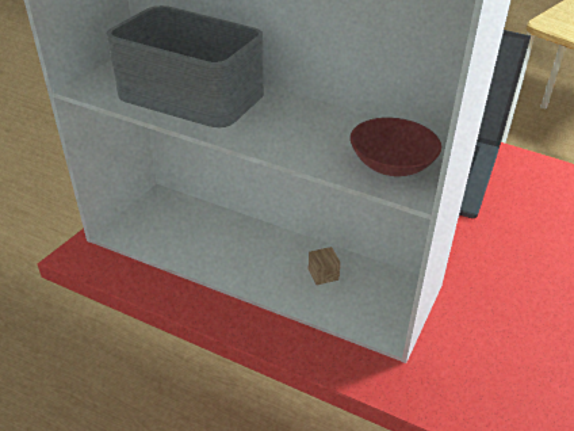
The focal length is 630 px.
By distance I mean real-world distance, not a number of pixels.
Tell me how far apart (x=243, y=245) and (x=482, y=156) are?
0.480 m

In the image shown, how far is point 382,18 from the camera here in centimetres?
69.3

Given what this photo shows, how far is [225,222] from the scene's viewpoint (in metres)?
0.966

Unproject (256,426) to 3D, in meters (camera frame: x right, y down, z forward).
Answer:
(-0.065, 0.464, 1.392)

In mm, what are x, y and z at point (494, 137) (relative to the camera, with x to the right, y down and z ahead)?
(385, -145, 1134)

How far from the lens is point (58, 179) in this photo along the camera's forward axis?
2.085m

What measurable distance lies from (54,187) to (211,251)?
129.2 centimetres

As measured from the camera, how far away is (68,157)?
0.848 meters

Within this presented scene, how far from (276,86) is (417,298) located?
1.070 ft

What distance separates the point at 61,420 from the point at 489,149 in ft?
3.476

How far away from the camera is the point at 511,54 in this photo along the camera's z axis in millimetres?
1093

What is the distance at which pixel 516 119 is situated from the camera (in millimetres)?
2452

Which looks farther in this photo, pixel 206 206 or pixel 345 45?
pixel 206 206

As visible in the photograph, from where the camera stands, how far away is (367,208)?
857mm

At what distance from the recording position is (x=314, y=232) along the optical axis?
3.057 feet
